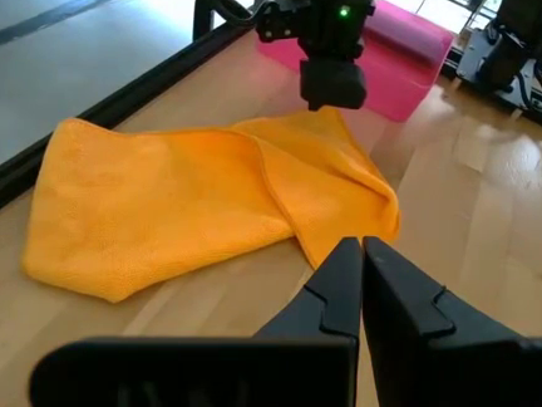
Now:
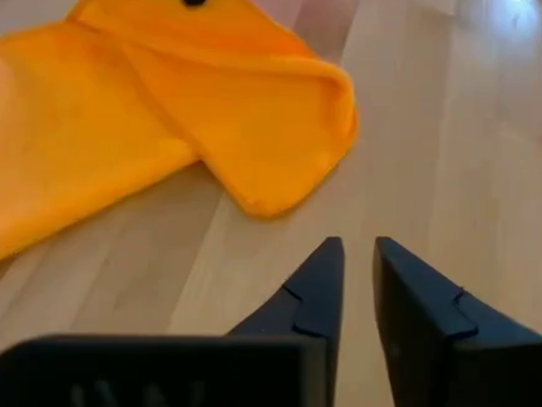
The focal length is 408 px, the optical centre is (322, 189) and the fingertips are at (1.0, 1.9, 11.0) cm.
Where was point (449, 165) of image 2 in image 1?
[467, 281]
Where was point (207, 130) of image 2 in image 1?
[299, 212]
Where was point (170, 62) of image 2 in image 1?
[283, 164]
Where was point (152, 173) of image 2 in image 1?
[262, 239]
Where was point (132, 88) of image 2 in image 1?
[254, 178]
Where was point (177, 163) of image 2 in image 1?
[279, 235]
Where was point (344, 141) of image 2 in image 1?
[389, 235]
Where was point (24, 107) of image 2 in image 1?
[182, 181]
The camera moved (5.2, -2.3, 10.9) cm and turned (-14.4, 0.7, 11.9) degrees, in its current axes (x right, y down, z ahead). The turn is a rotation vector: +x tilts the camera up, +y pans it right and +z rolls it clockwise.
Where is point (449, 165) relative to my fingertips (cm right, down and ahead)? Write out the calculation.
Same point in image 1: (467, 281)
Lens distortion: small, but the point shifts too little to triangulate reliably
Estimated depth ≈ 31.3 cm
Right of the camera = (x - centre x) · depth / focal length = (449 - 322) · 31.3 / 408 = 9.7 cm
Down from the camera = (y - centre y) · depth / focal length = (165 - 189) · 31.3 / 408 = -1.8 cm
Offset = (right, down, depth) - fingertips = (9.7, -1.8, 31.3) - (1.0, 1.9, 11.0) = (8.7, -3.7, 20.3) cm
Between the fingers? no
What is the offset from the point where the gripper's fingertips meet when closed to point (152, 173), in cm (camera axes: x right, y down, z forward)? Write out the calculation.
Same point in image 1: (262, 239)
Lens distortion: small
Corrected for the turn = (262, 239) rotated by (14.4, -0.7, -11.9) degrees = (258, 149)
Disparity in x = 258 - 152 = 106 px
Pixels from centre = 258 - 322 = -64 px
Depth = (focal length · move right - pixels from centre · move ahead) / disparity = (408 · 5.2 - (-64) · 10.9) / 106 = (2121.6 - (-697.6)) / 106 = 2819.2 / 106 = 26.6 cm
Right of the camera = (x - centre x) · depth / focal length = (152 - 322) · 26.6 / 408 = -11.1 cm
Down from the camera = (y - centre y) · depth / focal length = (173 - 189) · 26.6 / 408 = -1.0 cm
Offset = (right, down, depth) - fingertips = (-11.1, -1.0, 26.6) - (1.0, 1.9, 11.0) = (-12.1, -2.9, 15.6) cm
Between the fingers? no
